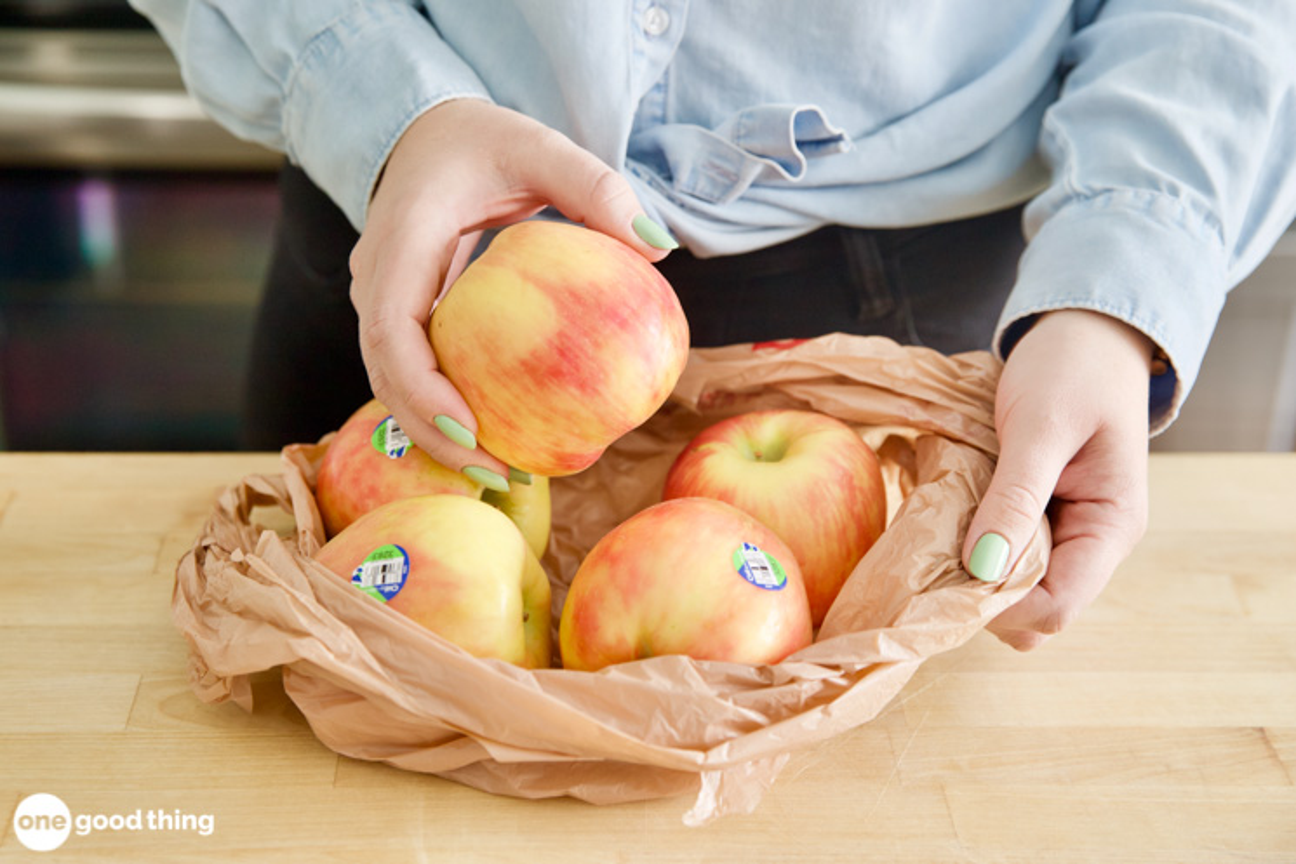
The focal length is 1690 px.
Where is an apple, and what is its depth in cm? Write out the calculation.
Pixel: (557, 343)
Edges: (487, 447), (627, 245)
Size in the image = √((627 - 487)² + (447 - 245)²) = 246 px
True size ≈ 8.3 cm
Depth = focal length × true size / size in the image = 1690 × 8.3 / 246 = 57.0 cm
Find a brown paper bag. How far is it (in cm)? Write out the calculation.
Pixel: (646, 697)
Edges: (207, 697), (1042, 524)
Size in the image = √((1042 - 207)² + (697 - 524)²) = 853 px
True size ≈ 27.2 cm
Depth = focal length × true size / size in the image = 1690 × 27.2 / 853 = 53.9 cm
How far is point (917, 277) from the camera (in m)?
0.740
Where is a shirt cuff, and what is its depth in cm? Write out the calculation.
Pixel: (1128, 282)
Edges: (1027, 219), (1215, 324)
Size in the image = √((1215 - 1027)² + (324 - 219)²) = 215 px
True size ≈ 7.9 cm
Depth = focal length × true size / size in the image = 1690 × 7.9 / 215 = 62.1 cm
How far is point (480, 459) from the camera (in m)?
0.590
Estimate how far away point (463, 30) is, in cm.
65.5
